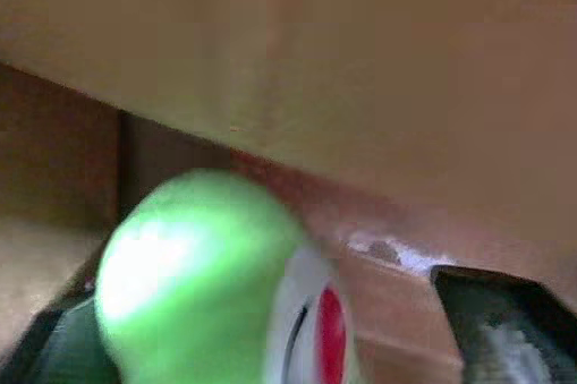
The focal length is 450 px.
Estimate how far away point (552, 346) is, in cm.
6.7
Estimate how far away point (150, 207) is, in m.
0.085
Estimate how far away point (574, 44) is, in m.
0.074
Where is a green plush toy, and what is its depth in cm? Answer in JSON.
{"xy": [223, 314], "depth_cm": 7.4}
